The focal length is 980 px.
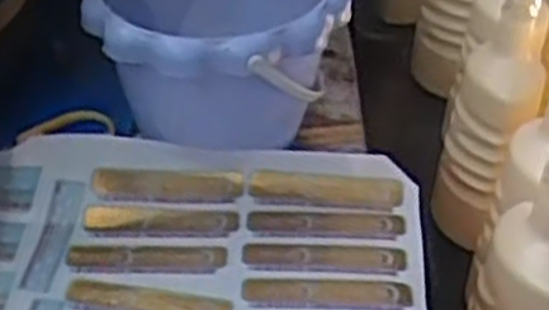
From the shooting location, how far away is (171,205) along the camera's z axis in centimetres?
60.1

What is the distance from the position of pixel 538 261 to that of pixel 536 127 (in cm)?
17.1

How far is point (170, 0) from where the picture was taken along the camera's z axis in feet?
2.294

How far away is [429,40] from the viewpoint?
3.787ft

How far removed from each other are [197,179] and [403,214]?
0.127 metres

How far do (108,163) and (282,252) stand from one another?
0.122m

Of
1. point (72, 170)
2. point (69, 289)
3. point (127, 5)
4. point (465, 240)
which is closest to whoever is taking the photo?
point (69, 289)

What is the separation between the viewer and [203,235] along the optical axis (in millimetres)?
583

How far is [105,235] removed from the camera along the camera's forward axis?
580 millimetres

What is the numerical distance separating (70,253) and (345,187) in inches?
6.81

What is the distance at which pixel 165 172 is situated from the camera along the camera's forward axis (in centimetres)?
60.7

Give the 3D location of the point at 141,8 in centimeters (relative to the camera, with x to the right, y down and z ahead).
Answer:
(-9.7, -10.7, 71.5)

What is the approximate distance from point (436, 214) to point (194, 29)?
1.176 ft

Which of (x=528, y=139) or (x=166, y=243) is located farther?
(x=528, y=139)

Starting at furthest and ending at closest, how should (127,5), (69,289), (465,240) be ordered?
1. (465,240)
2. (127,5)
3. (69,289)

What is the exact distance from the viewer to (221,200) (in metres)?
0.603

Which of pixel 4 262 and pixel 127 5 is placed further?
pixel 127 5

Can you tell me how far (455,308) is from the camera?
939mm

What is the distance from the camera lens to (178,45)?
1.741 ft

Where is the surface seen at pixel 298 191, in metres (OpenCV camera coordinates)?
(0.015, 0.022, 0.610)

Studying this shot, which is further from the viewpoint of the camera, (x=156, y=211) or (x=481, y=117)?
(x=481, y=117)

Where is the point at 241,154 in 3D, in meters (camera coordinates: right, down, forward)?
(-0.020, 0.000, 0.608)

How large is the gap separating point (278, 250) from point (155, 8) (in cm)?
23.0
